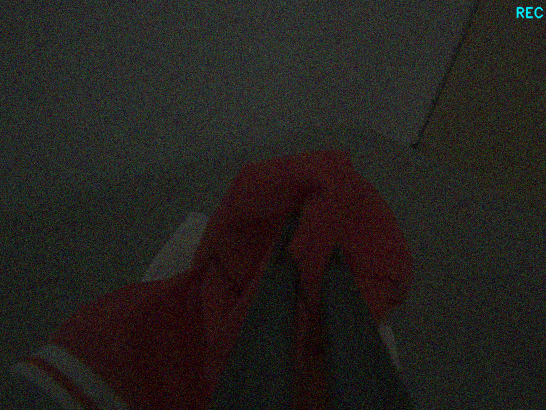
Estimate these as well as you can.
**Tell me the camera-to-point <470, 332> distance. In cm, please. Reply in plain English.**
The range from the camera to point <470, 332> is 22.5 centimetres.

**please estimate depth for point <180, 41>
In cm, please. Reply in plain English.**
From the lens, point <180, 41> is about 45.3 centimetres away.

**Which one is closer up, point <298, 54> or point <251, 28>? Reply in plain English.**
Looking at point <298, 54> and point <251, 28>, the camera sits closer to point <251, 28>.

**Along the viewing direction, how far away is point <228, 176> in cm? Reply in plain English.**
From the viewpoint of this photo, point <228, 176> is 37.9 centimetres away.

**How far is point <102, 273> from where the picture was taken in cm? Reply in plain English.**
Point <102, 273> is at a depth of 22.3 centimetres.

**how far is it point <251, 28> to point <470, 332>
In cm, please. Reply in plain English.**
Taking depth into account, point <251, 28> and point <470, 332> are 57.0 centimetres apart.

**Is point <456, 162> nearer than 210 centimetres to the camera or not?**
yes

